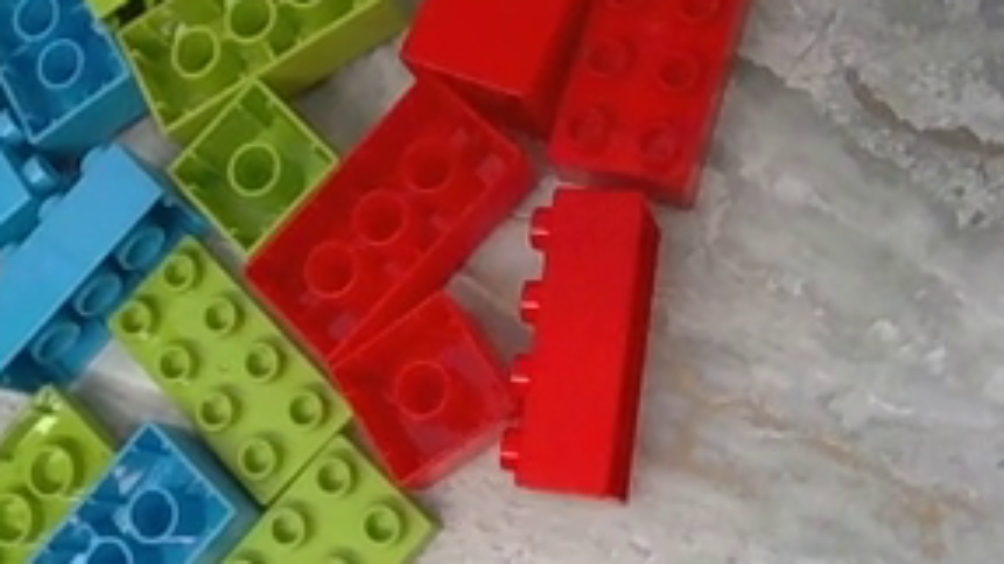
The width of the lime brick @ (x=257, y=155) is 32 millimeters.
Seen from the camera, the lime brick @ (x=257, y=155) lies at a depth of 327 millimeters.
Seen from the camera, the lime green lego @ (x=344, y=530) lies at a depth of 312 millimeters.
